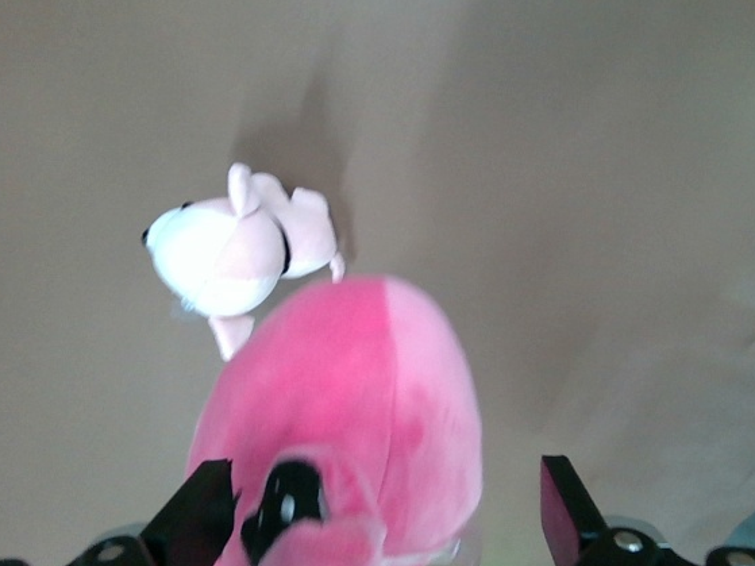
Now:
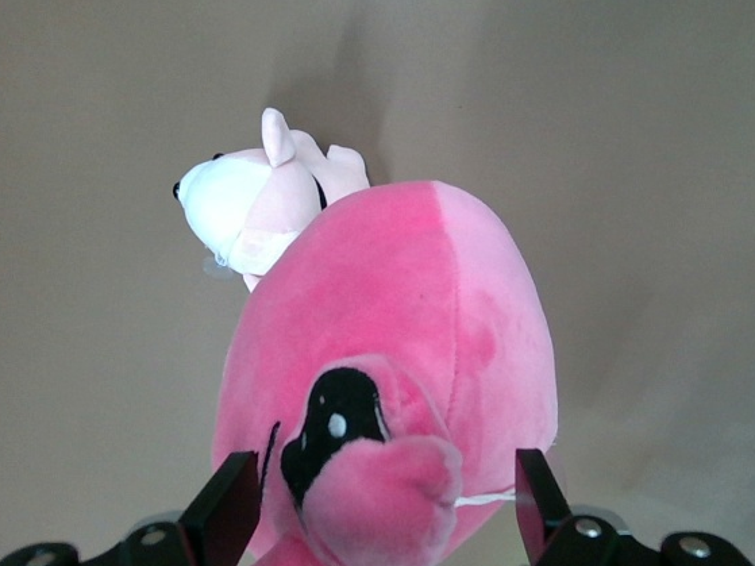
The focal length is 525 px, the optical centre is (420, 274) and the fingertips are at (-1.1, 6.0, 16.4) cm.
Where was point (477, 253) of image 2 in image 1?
[415, 349]
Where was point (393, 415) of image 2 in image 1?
[332, 498]
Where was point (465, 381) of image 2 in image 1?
[396, 465]
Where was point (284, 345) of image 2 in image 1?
[250, 424]
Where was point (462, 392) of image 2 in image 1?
[393, 474]
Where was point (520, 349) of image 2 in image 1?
[446, 434]
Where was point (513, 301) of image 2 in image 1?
[444, 392]
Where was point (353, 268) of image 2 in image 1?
[312, 361]
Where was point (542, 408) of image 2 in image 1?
[463, 483]
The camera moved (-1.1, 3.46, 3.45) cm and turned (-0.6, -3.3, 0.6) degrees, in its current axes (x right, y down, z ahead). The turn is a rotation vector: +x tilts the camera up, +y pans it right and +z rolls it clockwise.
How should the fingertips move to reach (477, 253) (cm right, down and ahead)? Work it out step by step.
Match in image 1: (415, 349)
Lens distortion: small
Without the rotation = (415, 349) rotated by (0.6, 3.3, -0.6) degrees = (446, 343)
Disparity in y = 343 − 253 = 90 px
Pixels from centre = 343 − 274 = 69 px
Depth = (focal length × move down − pixels from centre × move ahead) / disparity = (525 × 3.46 − 69 × 3.45) / 90 = (1816.5 − 238.05) / 90 = 1578.45 / 90 = 17.5 cm
Right of the camera = (x − centre x) × depth / focal length = (477 − 420) × 17.5 / 525 = 1.9 cm
Down from the camera = (y − centre y) × depth / focal length = (253 − 274) × 17.5 / 525 = -0.7 cm
Offset = (right, down, depth) − fingertips = (1.9, -0.7, 17.5) − (-1.1, 6.0, 16.4) = (3.0, -6.7, 1.1) cm
Would the fingertips close on that exact spot? no
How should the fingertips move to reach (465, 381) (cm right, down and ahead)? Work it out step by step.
Match in image 1: (396, 465)
Lens distortion: small
Without the rotation = (396, 465) rotated by (0.6, 3.3, -0.6) degrees = (428, 459)
Disparity in y = 459 − 381 = 78 px
Pixels from centre = 459 − 274 = 185 px
Depth = (focal length × move down − pixels from centre × move ahead) / disparity = (525 × 3.46 − 185 × 3.45) / 78 = (1816.5 − 638.25) / 78 = 1178.25 / 78 = 15.1 cm
Right of the camera = (x − centre x) × depth / focal length = (465 − 420) × 15.1 / 525 = 1.3 cm
Down from the camera = (y − centre y) × depth / focal length = (381 − 274) × 15.1 / 525 = 3.1 cm
Offset = (right, down, depth) − fingertips = (1.3, 3.1, 15.1) − (-1.1, 6.0, 16.4) = (2.4, -2.9, -1.3) cm
Would the fingertips close on that exact spot? no
